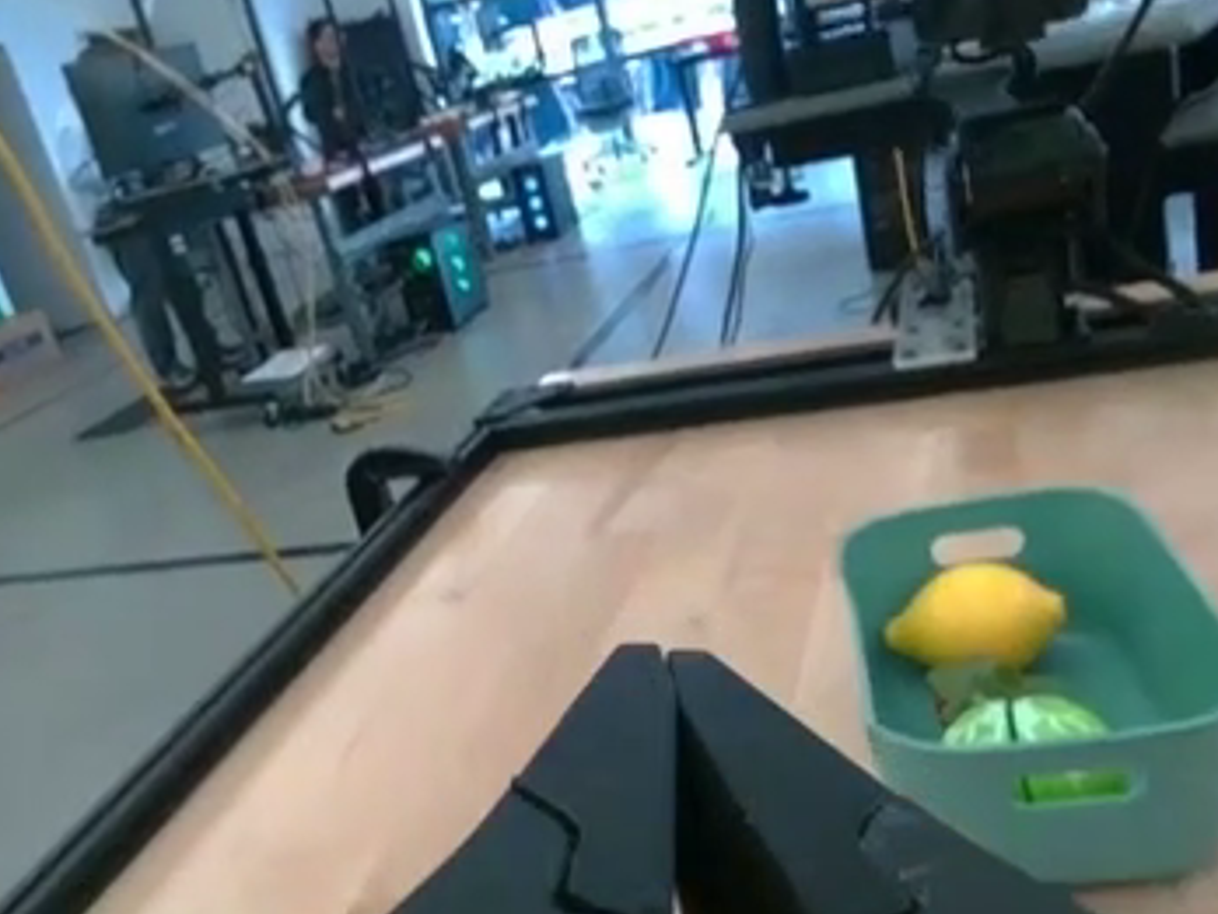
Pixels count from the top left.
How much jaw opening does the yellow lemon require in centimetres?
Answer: About 3.5 cm.
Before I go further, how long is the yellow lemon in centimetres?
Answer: Roughly 5.5 cm.
